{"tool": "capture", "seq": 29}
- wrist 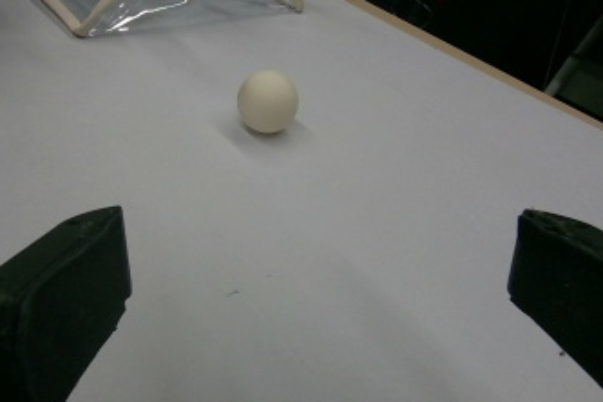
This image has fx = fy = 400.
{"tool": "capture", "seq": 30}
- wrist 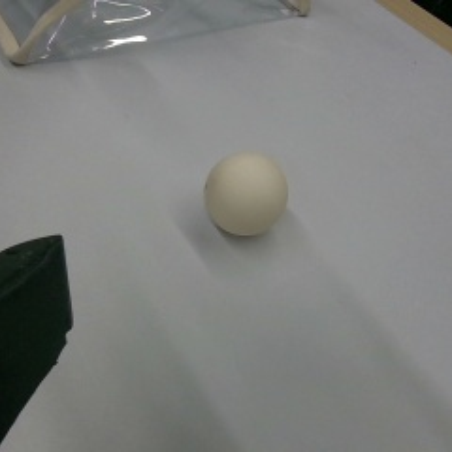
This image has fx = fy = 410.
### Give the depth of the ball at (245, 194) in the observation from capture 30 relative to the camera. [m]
Roughly 0.178 metres from the viewpoint.

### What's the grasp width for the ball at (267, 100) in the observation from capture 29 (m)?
The ball at (267, 100) in the observation from capture 29: about 0.037 metres.

